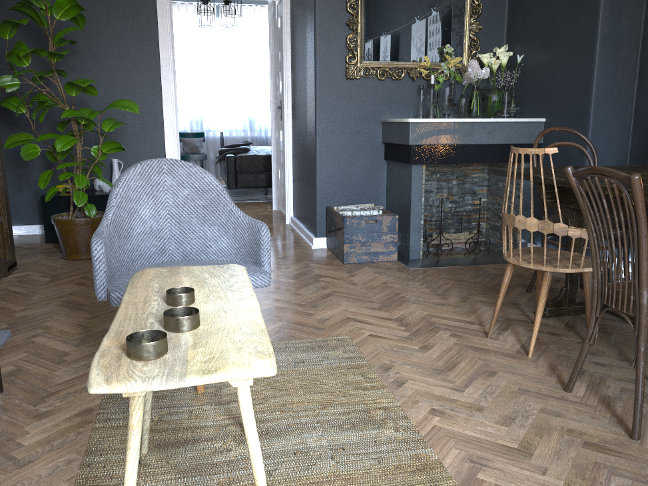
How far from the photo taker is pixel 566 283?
2938mm

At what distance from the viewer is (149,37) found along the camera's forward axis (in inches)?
200

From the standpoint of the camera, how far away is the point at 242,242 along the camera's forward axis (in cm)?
234

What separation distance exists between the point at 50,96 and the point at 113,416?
2868 millimetres

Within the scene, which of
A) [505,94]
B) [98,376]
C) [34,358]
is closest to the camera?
[98,376]

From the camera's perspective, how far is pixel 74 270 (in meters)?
3.88

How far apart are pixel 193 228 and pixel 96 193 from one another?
279cm

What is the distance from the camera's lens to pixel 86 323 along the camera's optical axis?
9.35 ft

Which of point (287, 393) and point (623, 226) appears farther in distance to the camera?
point (287, 393)

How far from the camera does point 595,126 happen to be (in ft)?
12.0

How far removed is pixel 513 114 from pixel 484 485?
3303 mm

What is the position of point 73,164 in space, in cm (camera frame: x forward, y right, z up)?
(391, -166, 52)

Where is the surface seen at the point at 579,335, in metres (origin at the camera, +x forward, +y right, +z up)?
(2.68, 1.16, -0.42)

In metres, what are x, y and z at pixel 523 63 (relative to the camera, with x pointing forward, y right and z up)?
(4.34, 1.46, 1.31)

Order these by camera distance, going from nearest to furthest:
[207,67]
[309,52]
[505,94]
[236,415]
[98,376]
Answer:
[98,376]
[236,415]
[505,94]
[309,52]
[207,67]

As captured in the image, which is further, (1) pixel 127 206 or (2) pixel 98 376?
(1) pixel 127 206

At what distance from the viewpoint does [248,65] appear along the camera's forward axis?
9.61 meters

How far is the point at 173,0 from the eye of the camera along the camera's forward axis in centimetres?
945

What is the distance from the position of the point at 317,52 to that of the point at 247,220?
236 centimetres

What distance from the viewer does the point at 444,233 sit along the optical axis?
15.5ft

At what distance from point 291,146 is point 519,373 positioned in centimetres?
366

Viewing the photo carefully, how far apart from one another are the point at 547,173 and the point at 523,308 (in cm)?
79
